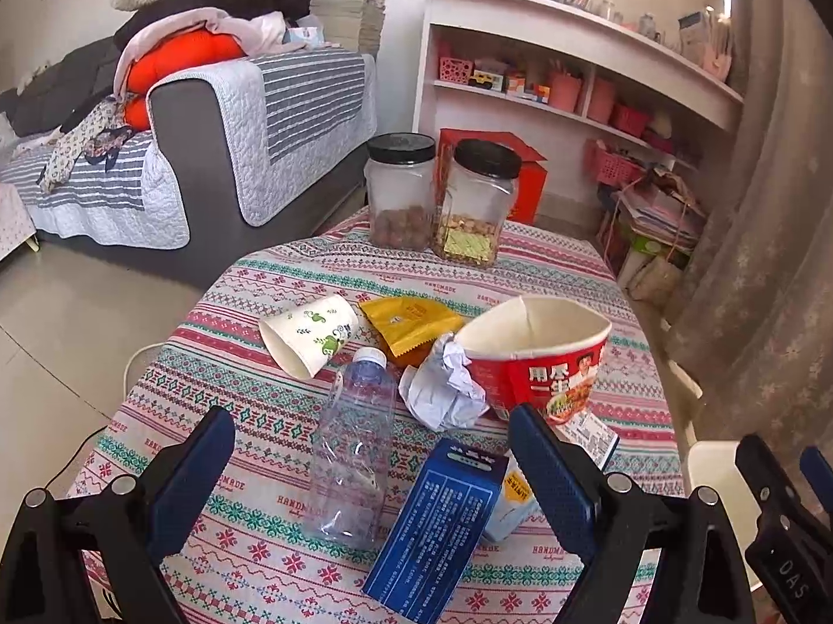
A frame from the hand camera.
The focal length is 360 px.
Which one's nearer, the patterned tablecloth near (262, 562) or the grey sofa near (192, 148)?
the patterned tablecloth
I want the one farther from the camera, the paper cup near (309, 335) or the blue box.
the paper cup
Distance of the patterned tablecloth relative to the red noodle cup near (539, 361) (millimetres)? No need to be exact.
263 mm
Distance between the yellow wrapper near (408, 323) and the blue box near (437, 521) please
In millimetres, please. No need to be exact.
201 mm
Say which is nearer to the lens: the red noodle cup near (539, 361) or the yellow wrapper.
the red noodle cup
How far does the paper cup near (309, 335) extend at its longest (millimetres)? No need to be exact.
101 mm
